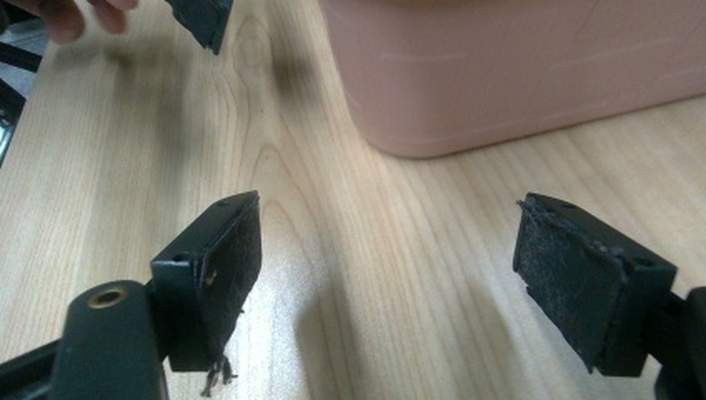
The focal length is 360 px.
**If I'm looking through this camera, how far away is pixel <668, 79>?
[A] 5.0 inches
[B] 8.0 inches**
A

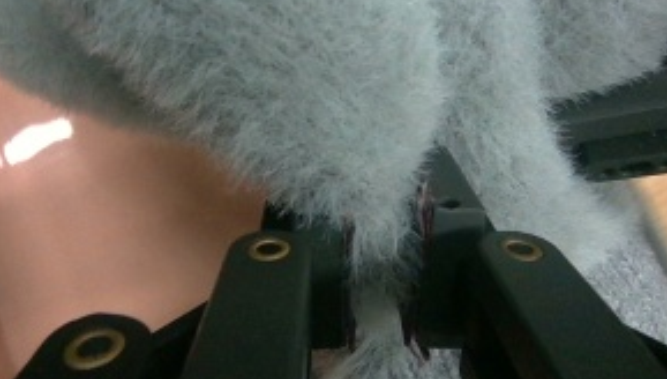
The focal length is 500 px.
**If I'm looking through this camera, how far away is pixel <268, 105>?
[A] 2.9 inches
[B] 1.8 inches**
A

